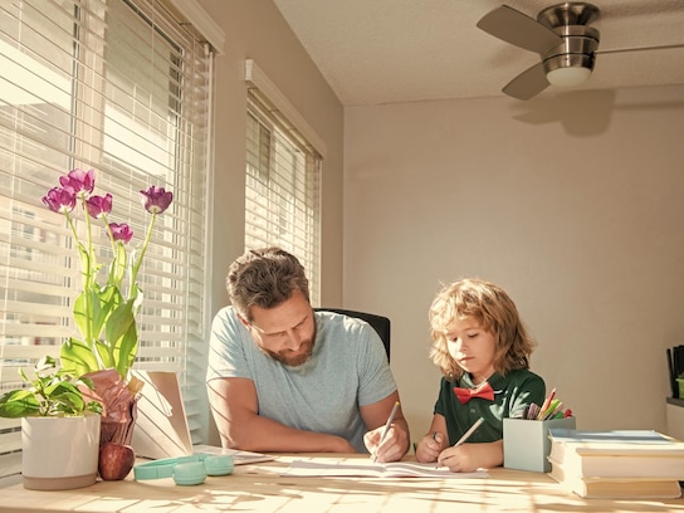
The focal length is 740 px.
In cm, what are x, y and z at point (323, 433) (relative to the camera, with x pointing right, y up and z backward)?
(-5, -48, -204)

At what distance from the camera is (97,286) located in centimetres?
147

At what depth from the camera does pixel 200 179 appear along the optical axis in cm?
243

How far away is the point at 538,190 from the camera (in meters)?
4.25

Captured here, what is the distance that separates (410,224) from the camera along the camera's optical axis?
4376 millimetres

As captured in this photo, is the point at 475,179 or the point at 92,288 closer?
the point at 92,288

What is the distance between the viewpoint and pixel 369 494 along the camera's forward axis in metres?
1.24

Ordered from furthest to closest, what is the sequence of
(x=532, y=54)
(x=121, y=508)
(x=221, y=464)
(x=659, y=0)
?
1. (x=532, y=54)
2. (x=659, y=0)
3. (x=221, y=464)
4. (x=121, y=508)

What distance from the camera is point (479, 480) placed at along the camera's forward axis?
1.38 m

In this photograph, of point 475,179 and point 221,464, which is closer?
point 221,464

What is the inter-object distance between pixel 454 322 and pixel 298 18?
1.83m

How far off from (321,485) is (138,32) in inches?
56.5

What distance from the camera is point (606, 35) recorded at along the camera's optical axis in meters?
3.44

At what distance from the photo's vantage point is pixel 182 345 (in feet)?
7.59

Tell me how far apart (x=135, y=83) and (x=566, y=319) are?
9.39 feet

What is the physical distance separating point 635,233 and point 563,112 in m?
0.79

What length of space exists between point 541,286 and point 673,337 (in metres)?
0.75

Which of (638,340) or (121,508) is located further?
(638,340)

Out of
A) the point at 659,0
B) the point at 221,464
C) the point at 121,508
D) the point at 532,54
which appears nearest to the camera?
the point at 121,508

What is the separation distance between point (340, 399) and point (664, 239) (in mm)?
2778

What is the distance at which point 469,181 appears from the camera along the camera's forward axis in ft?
14.2

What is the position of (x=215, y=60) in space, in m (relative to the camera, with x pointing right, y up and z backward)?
(-0.42, 0.66, -2.50)

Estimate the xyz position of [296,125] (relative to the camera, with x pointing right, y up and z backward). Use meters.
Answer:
(-0.21, 0.60, -3.41)
